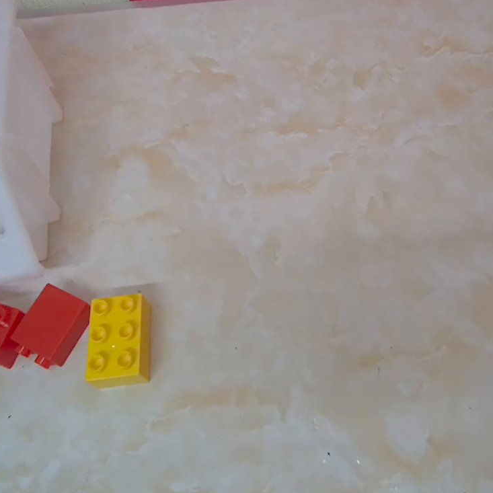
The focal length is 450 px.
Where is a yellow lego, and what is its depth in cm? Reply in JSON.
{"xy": [120, 315], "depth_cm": 27.6}
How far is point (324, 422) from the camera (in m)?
0.263
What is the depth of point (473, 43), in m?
0.386
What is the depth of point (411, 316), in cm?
28.8
